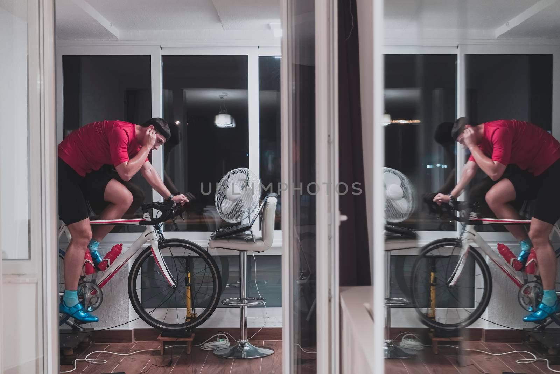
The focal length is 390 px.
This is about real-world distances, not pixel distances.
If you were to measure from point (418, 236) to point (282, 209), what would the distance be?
1061 millimetres

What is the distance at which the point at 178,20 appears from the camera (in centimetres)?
307

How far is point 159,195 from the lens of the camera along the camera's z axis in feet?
10.8

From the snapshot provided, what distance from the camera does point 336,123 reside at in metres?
1.48

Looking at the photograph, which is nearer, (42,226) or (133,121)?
(42,226)

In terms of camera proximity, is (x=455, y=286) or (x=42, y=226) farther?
(x=42, y=226)

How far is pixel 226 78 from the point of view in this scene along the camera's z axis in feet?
10.9

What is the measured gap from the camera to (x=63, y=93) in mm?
3277

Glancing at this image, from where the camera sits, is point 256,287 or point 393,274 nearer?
point 393,274

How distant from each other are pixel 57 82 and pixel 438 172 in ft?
11.4

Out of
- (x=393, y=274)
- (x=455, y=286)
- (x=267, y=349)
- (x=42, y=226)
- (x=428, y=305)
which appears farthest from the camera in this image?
(x=267, y=349)

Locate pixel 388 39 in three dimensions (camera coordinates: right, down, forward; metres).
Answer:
(0.25, -0.34, 0.90)

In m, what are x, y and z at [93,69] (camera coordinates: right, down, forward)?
(-1.58, -0.99, 3.31)

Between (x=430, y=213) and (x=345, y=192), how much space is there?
107 centimetres

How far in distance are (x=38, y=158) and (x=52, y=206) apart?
25 centimetres

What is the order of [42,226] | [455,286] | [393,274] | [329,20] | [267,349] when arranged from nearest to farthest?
[455,286] < [393,274] < [329,20] < [42,226] < [267,349]

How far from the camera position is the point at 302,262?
169cm

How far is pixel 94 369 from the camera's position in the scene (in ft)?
9.09

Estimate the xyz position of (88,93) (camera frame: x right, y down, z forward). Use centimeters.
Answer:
(-161, -78, 328)

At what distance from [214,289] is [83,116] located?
1.80 metres

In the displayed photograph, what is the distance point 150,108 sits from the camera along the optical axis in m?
3.28

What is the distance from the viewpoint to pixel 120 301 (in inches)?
128

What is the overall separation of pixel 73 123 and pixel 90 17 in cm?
89
